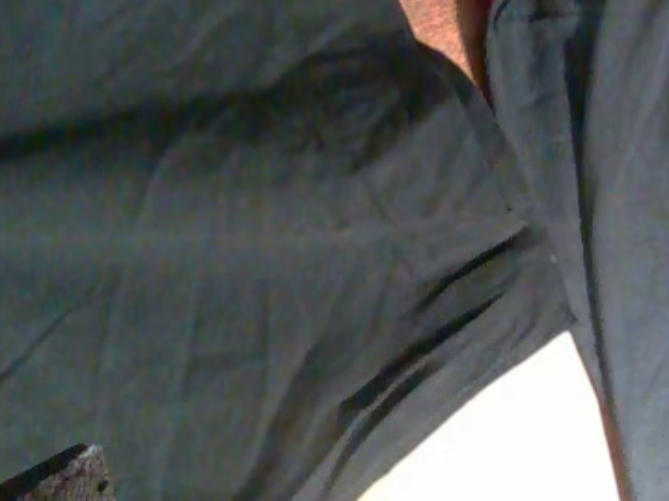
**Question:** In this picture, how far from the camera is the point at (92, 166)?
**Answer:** 27.4 cm

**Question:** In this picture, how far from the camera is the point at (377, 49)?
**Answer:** 28.0 cm

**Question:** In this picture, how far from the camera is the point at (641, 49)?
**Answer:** 27.8 cm

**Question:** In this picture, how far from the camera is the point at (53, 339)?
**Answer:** 28.3 cm

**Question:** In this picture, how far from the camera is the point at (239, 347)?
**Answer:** 29.3 cm

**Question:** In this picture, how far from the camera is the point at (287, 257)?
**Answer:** 29.0 cm

